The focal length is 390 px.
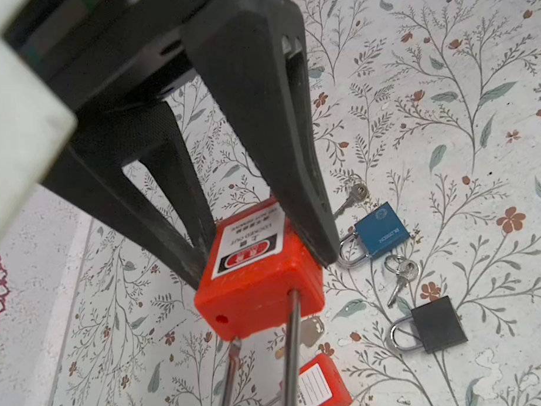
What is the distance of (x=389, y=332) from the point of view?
306 millimetres

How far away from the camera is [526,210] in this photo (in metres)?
0.296

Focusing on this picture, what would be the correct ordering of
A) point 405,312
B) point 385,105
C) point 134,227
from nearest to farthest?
point 134,227
point 405,312
point 385,105

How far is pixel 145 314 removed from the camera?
48.7 centimetres

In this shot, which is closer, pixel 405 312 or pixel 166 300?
pixel 405 312

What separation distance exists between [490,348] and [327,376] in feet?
0.375

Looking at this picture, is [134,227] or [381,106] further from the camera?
[381,106]

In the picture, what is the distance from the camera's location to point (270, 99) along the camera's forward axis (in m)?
0.100

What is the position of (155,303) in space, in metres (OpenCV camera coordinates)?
(-0.149, 0.121, 0.486)

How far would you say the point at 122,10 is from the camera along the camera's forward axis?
0.093m

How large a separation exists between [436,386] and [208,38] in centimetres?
26.8

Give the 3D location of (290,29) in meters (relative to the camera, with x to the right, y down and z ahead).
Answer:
(0.005, -0.043, 0.114)

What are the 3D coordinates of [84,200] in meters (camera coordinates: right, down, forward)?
(-0.057, 0.000, 0.119)

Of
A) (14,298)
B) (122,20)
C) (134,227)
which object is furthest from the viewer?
(14,298)

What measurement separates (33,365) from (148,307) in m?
0.243

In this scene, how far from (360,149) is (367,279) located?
13.5 centimetres

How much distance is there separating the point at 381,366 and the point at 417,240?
0.332ft

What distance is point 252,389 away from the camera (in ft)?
1.140

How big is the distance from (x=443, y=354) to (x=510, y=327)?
0.149 ft

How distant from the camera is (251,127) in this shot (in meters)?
0.104

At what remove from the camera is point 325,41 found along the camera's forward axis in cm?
53.4

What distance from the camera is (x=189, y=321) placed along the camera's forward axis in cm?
43.6

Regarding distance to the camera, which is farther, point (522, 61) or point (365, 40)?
point (365, 40)
